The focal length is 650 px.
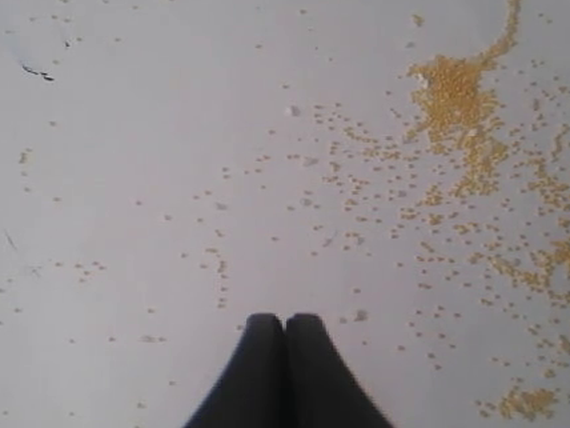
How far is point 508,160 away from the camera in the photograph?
0.256 metres

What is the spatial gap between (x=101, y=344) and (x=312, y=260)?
0.086 m

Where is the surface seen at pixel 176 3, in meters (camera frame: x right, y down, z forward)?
(-0.045, -0.087, 0.268)

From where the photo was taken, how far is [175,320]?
25.2 centimetres

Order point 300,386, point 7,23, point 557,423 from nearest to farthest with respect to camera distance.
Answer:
point 300,386 → point 557,423 → point 7,23

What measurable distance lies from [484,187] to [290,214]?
75mm

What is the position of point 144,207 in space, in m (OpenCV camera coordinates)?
(-0.055, -0.003, 0.257)

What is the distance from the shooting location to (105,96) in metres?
0.263

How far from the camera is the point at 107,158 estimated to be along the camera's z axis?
0.853 feet

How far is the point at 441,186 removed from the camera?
25.6 centimetres

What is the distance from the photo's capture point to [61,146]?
0.261m

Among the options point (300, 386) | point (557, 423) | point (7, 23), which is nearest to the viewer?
point (300, 386)

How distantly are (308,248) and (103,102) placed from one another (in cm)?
10.2

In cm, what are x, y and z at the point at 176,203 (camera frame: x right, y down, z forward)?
(-4.3, -0.4, 25.7)

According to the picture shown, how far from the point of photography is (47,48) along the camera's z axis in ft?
0.874

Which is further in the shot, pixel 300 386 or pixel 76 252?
pixel 76 252

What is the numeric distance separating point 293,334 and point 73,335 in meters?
0.168

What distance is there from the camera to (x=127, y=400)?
9.81 inches

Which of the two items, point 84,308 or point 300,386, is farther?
point 84,308

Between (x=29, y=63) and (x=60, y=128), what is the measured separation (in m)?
0.031

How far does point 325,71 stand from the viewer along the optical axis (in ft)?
0.862

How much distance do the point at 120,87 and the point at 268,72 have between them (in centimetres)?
6.0
